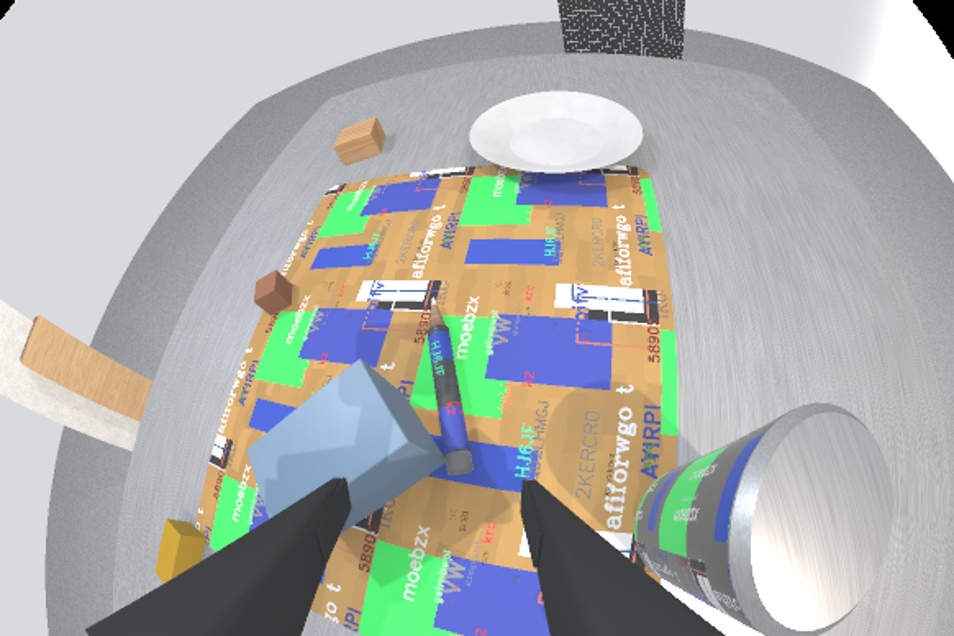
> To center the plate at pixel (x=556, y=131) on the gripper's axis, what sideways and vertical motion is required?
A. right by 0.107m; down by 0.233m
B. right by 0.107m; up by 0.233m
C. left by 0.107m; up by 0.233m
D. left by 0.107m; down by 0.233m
B
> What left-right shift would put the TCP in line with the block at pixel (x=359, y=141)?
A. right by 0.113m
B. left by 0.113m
B
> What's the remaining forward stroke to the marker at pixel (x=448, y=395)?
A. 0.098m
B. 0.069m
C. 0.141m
A
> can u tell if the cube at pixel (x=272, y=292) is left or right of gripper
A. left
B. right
A
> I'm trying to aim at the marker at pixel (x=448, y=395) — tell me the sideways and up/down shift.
Right by 0.001m; up by 0.003m.
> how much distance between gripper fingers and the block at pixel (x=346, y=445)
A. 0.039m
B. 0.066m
B
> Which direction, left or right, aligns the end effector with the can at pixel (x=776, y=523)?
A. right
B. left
A
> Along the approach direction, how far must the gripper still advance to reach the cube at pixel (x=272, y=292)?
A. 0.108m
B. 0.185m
B
